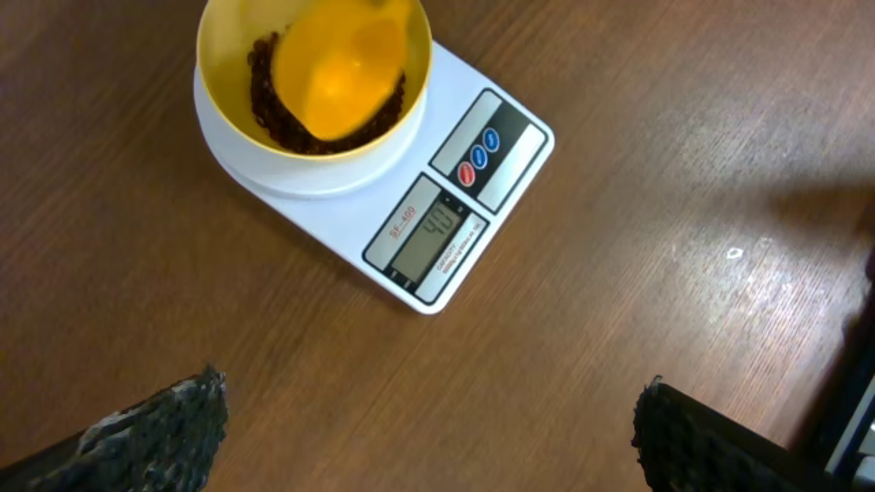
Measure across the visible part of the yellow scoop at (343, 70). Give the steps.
Physical span ≈ 7.1 cm
Edges: (272, 70), (401, 70)
Apparent span = 401 − 272 = 129 px
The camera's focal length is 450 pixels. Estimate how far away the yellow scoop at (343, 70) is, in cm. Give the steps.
Depth = focal length × physical span ÷ apparent span = 450 × 7.1 ÷ 129 = 24.8 cm
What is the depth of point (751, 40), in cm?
33.9
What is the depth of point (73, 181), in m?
0.293
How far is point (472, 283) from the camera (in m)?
0.302
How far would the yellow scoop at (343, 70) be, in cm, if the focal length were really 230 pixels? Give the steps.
Depth = focal length × physical span ÷ apparent span = 230 × 7.1 ÷ 129 = 12.7 cm
